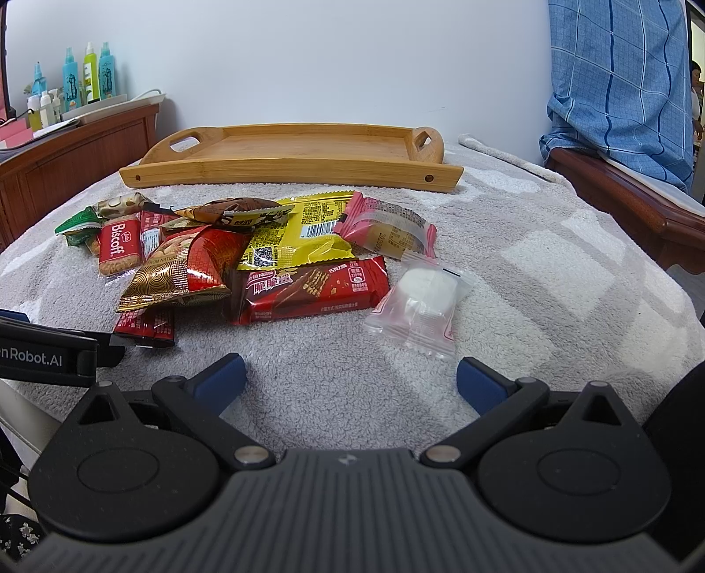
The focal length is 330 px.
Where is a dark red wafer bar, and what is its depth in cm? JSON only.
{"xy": [351, 285], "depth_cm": 17.2}
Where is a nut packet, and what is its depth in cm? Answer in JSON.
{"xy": [302, 239], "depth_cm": 19.9}
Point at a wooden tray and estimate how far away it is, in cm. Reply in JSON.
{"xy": [390, 165], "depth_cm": 28.4}
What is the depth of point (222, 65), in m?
0.629
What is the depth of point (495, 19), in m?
0.500
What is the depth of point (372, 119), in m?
0.686
